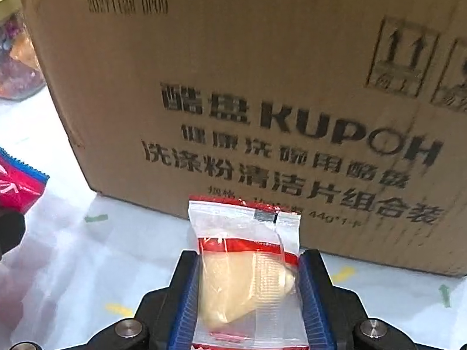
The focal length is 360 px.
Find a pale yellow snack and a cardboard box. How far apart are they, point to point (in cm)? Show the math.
Pale yellow snack: at (239, 281), depth ~ 11.5 cm
Cardboard box: at (388, 78), depth ~ 10.9 cm
Gap in the image plane ~ 8.3 cm
Depth gap = 11.5 - 10.9 = 0.6 cm
Total distance = sqrt(gap in the image plane**2 + depth gap**2) = sqrt(8.3**2 + 0.6**2) = 8.3 cm
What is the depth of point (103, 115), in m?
0.17
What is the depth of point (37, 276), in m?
0.18
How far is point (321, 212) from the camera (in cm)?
17.0
